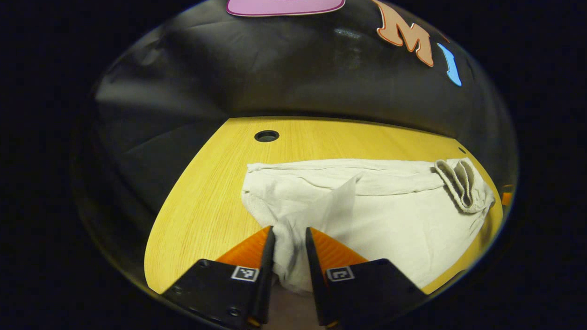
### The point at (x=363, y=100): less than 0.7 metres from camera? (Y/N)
Y

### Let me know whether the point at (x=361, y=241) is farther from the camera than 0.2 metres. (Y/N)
N

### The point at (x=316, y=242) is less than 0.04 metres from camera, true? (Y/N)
N

